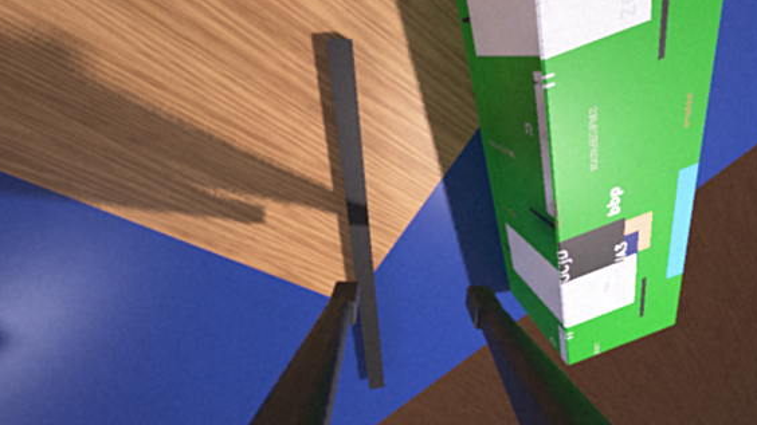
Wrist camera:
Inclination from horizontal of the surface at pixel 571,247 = 0°
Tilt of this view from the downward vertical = 27°
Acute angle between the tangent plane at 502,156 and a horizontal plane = 90°
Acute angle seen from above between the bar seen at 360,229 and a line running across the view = 86°
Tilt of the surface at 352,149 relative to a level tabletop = 0°
